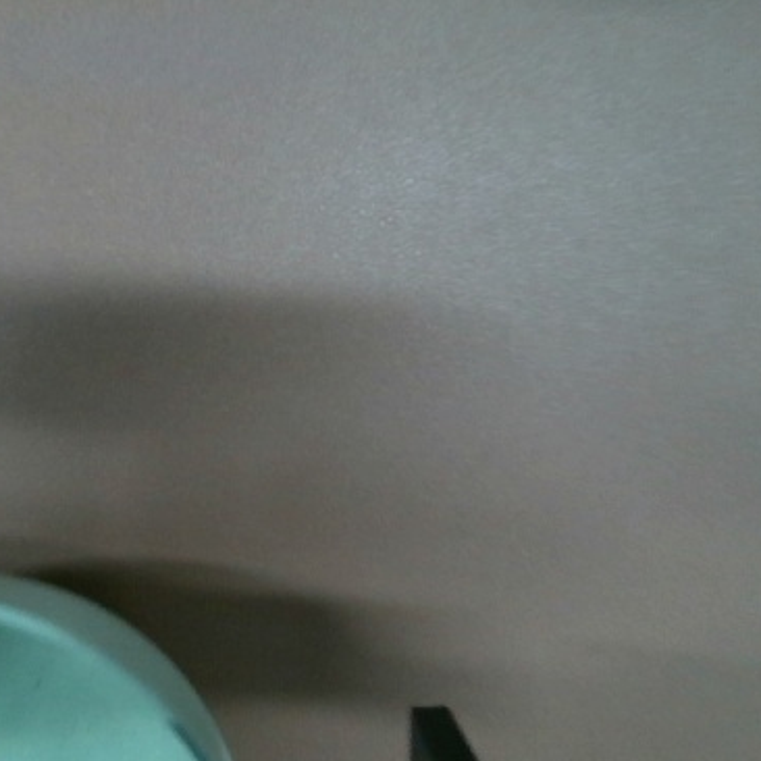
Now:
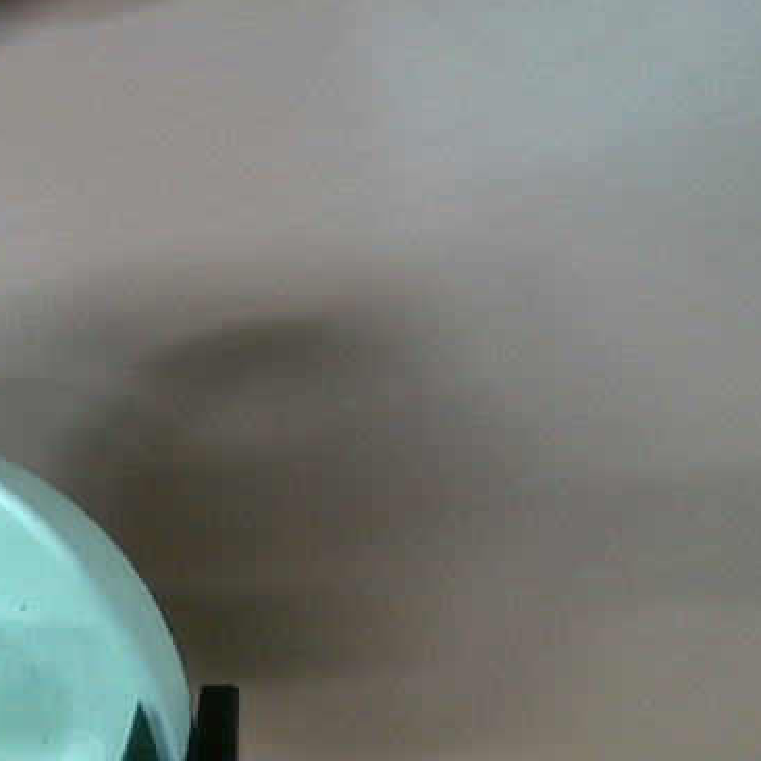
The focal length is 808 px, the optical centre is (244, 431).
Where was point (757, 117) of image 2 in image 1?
[28, 272]
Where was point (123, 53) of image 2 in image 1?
out of view
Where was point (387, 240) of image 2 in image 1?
out of view
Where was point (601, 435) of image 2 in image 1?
out of view
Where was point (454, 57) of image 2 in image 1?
out of view
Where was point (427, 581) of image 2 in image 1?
out of view
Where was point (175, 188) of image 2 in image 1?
out of view
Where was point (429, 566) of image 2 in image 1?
out of view
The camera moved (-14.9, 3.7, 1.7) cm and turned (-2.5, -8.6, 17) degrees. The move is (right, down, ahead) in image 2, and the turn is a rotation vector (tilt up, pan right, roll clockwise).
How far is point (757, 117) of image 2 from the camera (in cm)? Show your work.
Same point in image 1: (28, 272)
Lens distortion: too large to triangulate
Depth by eye ≈ 18.0 cm
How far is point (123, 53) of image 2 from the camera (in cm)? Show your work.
Same point in image 1: out of view, so can't triangulate
Depth by eye ≈ 19.9 cm
